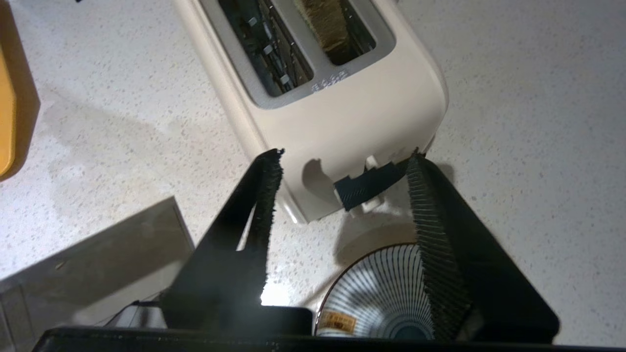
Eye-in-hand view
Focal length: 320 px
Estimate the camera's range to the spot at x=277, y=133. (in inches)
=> 6.8
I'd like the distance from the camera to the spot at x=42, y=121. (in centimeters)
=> 36.3
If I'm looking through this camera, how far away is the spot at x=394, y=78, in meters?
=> 0.178
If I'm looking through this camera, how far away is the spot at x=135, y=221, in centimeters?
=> 33.7
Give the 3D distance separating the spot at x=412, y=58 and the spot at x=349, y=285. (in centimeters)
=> 20.4
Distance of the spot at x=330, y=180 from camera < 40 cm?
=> yes
